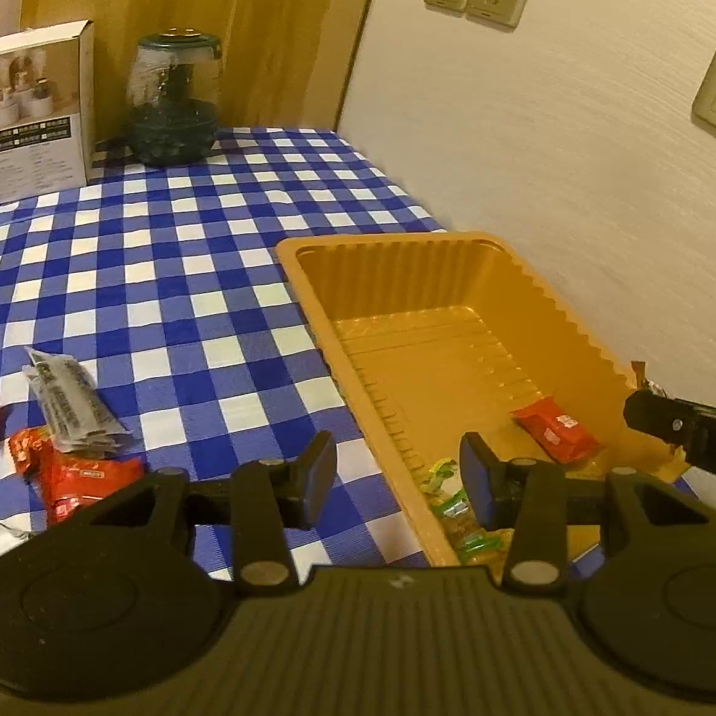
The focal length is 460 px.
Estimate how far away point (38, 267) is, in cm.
32.6
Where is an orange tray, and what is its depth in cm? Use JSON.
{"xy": [566, 320], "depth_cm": 35.6}
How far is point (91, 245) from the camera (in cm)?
36.5
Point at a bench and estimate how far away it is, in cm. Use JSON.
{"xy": [166, 286], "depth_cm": 35.5}
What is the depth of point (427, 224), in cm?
53.9
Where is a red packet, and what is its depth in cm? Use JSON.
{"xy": [555, 430], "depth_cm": 30.7}
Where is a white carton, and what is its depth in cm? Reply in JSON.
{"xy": [33, 118], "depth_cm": 33.9}
